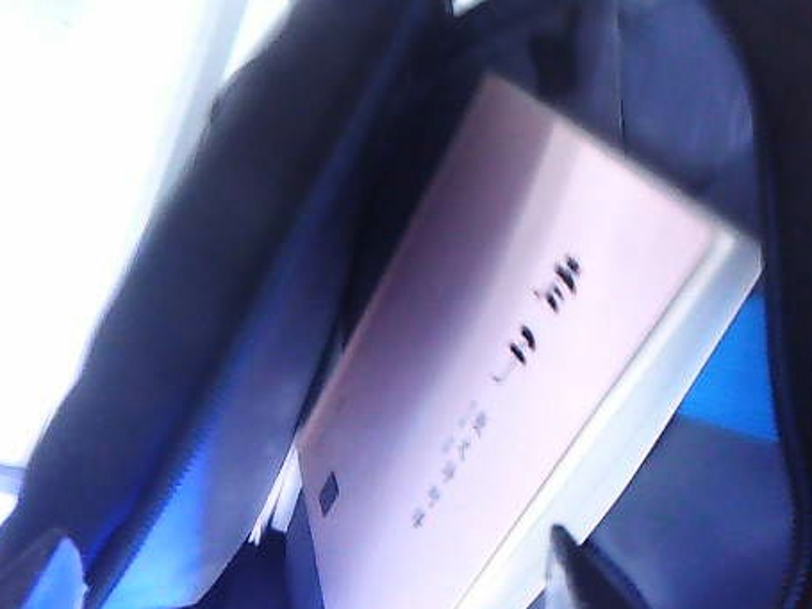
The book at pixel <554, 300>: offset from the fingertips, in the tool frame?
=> 5.9 cm right, 7.8 cm down, 15.3 cm forward
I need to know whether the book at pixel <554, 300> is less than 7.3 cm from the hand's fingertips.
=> no
